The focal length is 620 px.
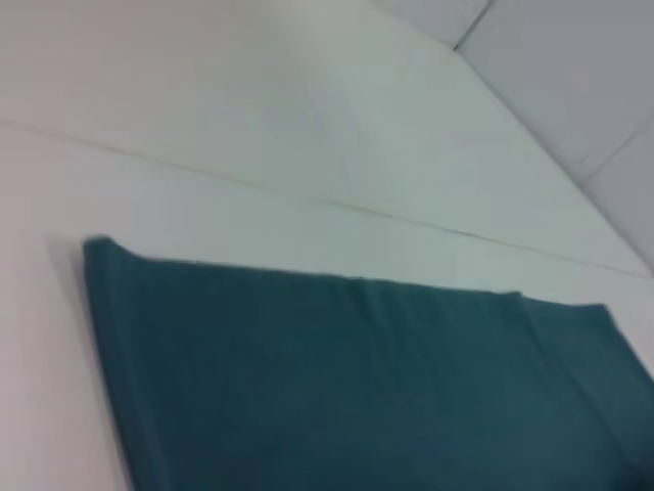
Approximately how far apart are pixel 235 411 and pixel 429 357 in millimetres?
164

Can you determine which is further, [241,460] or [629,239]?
[629,239]

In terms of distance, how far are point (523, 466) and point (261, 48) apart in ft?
1.48

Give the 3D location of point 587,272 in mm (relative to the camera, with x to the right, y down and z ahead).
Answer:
(309, 27, 728)

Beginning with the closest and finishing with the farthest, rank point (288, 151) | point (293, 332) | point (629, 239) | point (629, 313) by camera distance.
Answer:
point (293, 332), point (288, 151), point (629, 313), point (629, 239)

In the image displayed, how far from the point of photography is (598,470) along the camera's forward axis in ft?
1.39

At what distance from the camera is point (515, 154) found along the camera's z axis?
3.025ft

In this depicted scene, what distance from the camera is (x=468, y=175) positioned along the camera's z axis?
72.5 cm

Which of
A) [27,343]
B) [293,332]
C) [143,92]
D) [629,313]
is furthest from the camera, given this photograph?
[629,313]

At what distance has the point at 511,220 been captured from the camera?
70.1 cm

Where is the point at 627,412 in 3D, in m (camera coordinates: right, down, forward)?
(0.250, 0.133, 0.511)

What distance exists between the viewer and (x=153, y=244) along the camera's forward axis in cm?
33.0

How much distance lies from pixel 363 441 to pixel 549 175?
749 mm

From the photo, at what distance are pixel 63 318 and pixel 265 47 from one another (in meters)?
0.44

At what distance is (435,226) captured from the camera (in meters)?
0.56

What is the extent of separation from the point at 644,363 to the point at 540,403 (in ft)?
0.81

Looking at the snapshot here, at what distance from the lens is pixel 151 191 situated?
36.0 centimetres

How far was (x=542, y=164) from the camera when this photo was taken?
0.98m

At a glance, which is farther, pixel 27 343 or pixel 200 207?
pixel 200 207

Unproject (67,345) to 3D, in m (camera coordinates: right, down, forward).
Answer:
(-0.104, 0.039, 0.258)

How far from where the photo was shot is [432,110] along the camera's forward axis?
32.78 inches

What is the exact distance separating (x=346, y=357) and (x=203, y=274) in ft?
0.31

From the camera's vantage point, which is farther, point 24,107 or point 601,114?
point 601,114
